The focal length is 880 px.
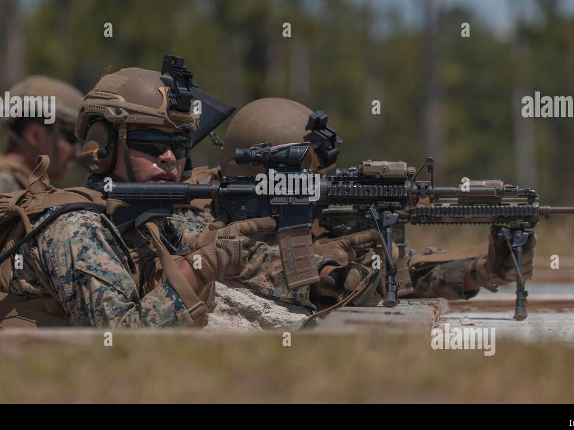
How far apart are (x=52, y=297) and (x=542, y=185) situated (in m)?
45.9

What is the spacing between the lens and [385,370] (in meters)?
3.23

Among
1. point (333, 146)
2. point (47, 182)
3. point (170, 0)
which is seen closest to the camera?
point (47, 182)

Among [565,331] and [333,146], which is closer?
[565,331]

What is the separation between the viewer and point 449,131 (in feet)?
153

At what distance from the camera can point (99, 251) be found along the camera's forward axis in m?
4.03

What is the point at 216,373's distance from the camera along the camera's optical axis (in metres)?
3.21

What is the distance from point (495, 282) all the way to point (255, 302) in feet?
5.38

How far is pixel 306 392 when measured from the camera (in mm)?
3068

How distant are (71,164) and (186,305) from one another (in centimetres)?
423

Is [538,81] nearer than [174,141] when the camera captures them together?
No

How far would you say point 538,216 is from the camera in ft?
17.2

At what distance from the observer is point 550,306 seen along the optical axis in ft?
20.6

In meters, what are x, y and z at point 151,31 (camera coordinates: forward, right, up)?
(24.73, -3.79, 5.14)

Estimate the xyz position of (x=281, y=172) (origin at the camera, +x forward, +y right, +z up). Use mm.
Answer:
(4828, -28, 231)

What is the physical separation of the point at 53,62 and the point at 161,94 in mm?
21351

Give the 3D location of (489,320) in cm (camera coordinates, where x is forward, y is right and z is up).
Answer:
(557, 128, -67)

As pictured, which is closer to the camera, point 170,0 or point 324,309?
point 324,309

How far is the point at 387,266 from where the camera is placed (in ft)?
16.2

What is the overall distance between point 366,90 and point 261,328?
129ft

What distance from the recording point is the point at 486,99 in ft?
172

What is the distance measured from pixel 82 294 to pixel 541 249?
26.8ft

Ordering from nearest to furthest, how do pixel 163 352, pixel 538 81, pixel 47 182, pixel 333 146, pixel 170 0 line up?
pixel 163 352, pixel 47 182, pixel 333 146, pixel 170 0, pixel 538 81
